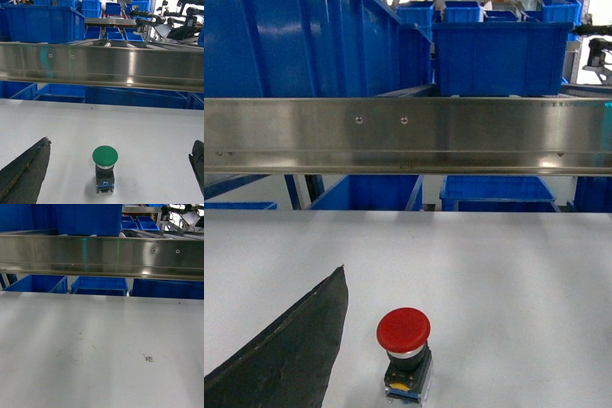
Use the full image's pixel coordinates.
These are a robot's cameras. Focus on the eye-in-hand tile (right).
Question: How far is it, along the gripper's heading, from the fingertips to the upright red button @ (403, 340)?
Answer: Around 7.9 cm to go.

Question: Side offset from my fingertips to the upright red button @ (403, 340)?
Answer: 4.3 cm to the left.

